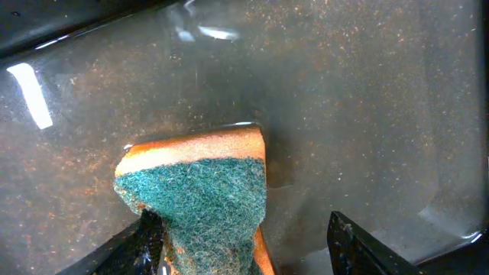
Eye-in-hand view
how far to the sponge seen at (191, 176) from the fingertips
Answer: It measures 30mm.
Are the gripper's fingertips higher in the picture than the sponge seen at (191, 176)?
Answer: No.
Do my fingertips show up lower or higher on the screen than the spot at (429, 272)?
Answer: The fingertips are higher in the image.
